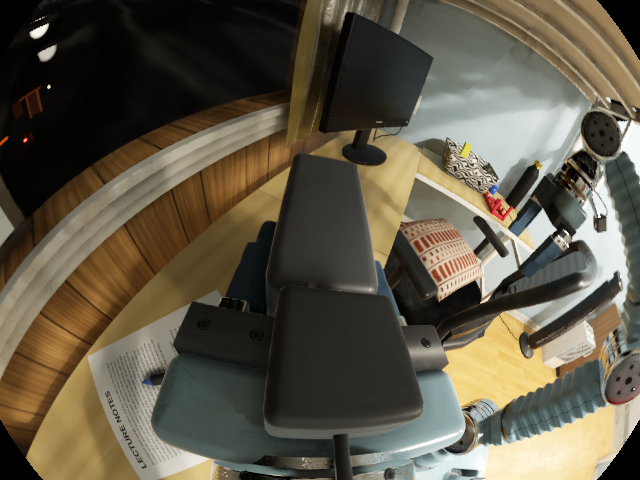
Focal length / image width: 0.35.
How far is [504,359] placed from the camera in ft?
3.37

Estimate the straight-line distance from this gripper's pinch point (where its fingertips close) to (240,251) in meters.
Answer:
0.26

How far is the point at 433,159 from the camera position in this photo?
90.0cm

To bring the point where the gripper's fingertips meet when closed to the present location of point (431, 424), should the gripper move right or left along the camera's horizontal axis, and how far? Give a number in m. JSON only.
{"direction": "right", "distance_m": 0.038}

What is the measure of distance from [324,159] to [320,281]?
0.290 ft

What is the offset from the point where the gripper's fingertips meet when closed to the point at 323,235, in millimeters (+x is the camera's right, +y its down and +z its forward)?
(7, -5, -66)

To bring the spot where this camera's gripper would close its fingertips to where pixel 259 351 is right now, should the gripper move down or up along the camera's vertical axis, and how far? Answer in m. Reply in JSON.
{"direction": "down", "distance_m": 0.030}

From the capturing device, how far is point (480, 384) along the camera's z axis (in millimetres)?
908

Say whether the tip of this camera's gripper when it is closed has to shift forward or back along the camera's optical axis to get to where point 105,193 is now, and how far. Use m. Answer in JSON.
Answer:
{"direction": "forward", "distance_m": 0.054}

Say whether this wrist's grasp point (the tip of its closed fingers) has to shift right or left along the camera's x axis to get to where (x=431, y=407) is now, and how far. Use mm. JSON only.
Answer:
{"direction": "right", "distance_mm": 40}

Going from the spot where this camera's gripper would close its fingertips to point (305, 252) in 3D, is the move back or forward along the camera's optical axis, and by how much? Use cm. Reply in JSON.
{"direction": "back", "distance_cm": 7.3}

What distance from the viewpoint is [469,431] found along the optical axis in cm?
23.5

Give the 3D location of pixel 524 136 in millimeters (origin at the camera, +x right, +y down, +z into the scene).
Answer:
(1009, -511, 669)

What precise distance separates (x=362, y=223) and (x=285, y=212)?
3.6 centimetres

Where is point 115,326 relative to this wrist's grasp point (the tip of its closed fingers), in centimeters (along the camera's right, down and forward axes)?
(-32.5, 13.7, 7.0)

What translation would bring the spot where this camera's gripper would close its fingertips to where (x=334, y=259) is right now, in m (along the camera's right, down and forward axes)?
(0.011, 0.005, -0.073)

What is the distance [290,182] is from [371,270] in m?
0.06

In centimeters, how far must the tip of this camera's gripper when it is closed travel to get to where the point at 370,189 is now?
48.0

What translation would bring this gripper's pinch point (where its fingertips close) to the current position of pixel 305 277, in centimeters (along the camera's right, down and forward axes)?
(0.1, 1.1, -8.0)

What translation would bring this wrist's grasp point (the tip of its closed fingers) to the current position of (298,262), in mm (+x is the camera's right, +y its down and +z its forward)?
(-2, 5, -77)
